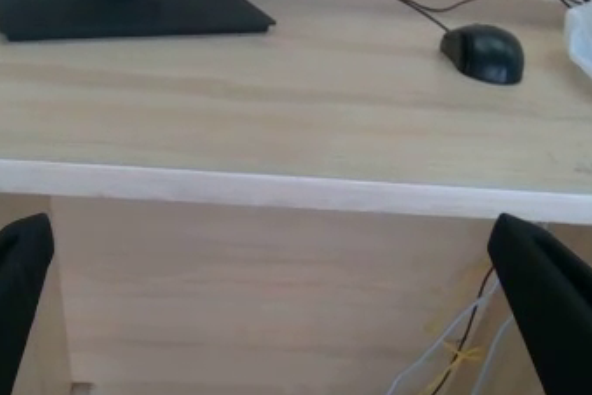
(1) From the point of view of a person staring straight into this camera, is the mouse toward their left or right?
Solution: left
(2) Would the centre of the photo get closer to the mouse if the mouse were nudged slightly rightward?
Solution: no
